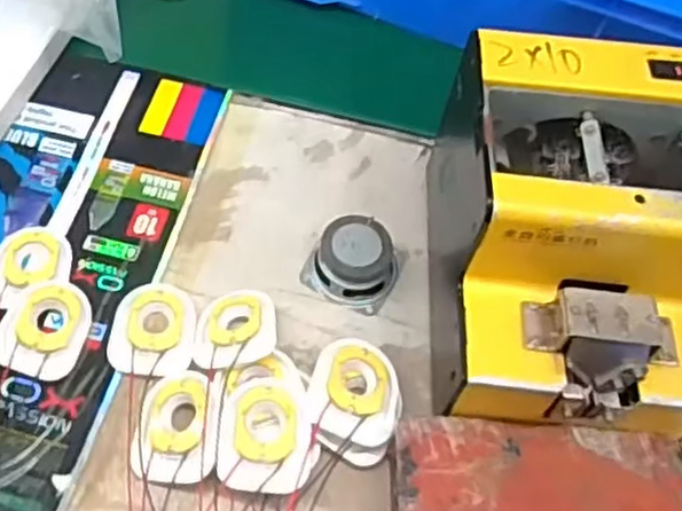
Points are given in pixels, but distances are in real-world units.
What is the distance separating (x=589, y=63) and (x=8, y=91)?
38.3 centimetres

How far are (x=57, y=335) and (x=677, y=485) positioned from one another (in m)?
0.338

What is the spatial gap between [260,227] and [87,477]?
186 millimetres

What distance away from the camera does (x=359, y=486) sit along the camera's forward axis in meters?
0.444

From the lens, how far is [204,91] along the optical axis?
56.8 cm

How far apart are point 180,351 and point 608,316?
233 millimetres

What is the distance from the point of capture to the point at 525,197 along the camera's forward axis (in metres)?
0.373

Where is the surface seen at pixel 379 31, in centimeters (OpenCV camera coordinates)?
(3.3, -19.5, 65.8)

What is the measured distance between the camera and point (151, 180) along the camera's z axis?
53.2cm

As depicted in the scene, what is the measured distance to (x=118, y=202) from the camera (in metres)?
0.523

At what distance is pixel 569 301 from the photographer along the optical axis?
1.312 feet

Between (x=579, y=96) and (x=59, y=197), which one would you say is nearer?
(x=579, y=96)

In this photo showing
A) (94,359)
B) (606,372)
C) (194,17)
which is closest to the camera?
(606,372)

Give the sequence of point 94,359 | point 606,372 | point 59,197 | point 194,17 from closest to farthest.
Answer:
point 606,372 < point 94,359 < point 59,197 < point 194,17

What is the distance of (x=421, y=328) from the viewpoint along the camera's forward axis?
0.496 metres

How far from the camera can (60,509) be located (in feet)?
1.377

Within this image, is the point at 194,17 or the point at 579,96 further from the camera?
the point at 194,17

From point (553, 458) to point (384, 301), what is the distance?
13.7cm

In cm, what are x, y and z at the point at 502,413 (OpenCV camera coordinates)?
(8.2, 7.8, 43.3)

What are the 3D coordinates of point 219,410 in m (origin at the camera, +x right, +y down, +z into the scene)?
(-0.067, 0.081, 0.434)

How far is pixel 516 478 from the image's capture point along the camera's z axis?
416 mm

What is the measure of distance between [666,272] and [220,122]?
1.001ft
